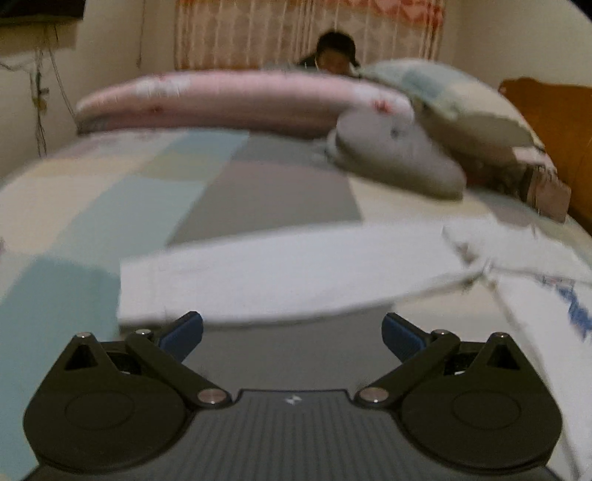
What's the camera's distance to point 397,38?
1716 millimetres
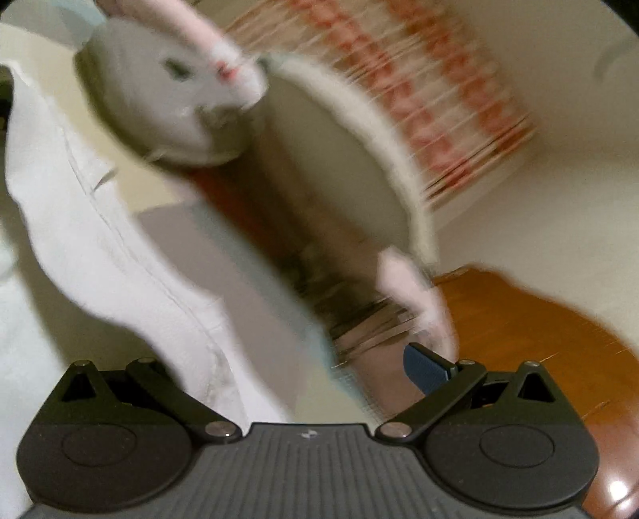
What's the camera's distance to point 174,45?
377 millimetres
